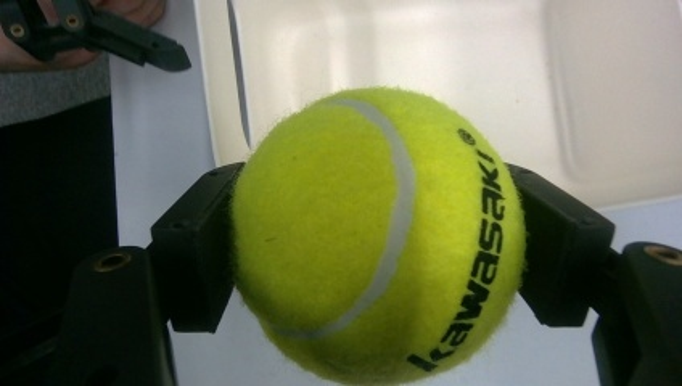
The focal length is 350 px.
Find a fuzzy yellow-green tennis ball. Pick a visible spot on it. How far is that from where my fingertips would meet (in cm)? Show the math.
Where the fingertips would meet: pixel (368, 213), depth: about 11.2 cm
Fuzzy yellow-green tennis ball: pixel (377, 216), depth: about 6.4 cm
Forward = object depth - fingertip depth = 6.4 - 11.2 = -4.8 cm
Right of the fingertips: about -0.2 cm
Down from the fingertips: about -0.2 cm
Total distance = sqrt(forward^2 + right^2 + down^2) = sqrt((-4.8)^2 + (-0.2)^2 + (-0.2)^2) = 4.8 cm
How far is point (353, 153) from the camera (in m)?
0.068
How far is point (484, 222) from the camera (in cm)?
6.7
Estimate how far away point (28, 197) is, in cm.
36.0
